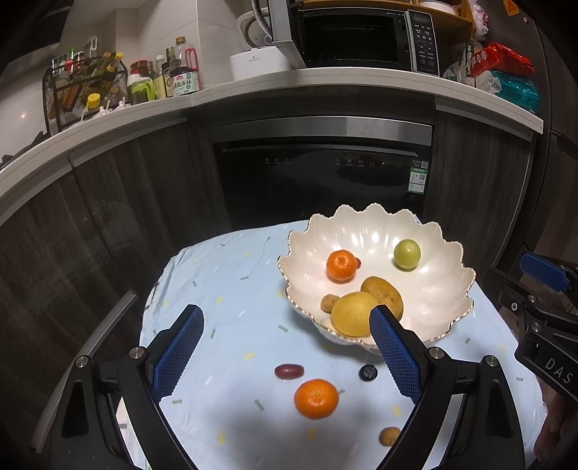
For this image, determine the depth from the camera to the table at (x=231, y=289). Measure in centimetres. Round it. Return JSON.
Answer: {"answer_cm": 35}
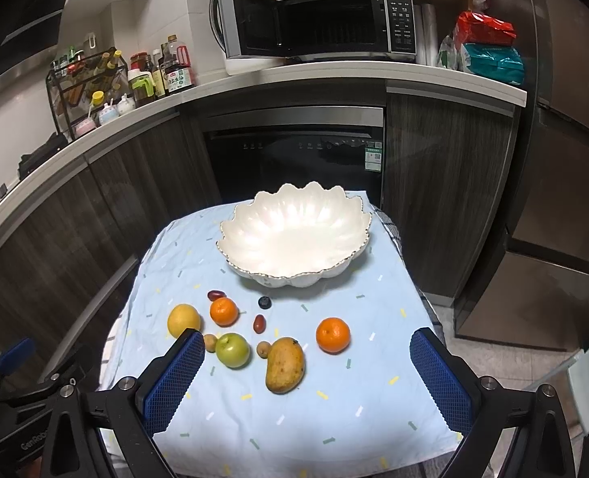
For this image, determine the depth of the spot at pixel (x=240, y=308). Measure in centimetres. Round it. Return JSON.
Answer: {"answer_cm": 40}
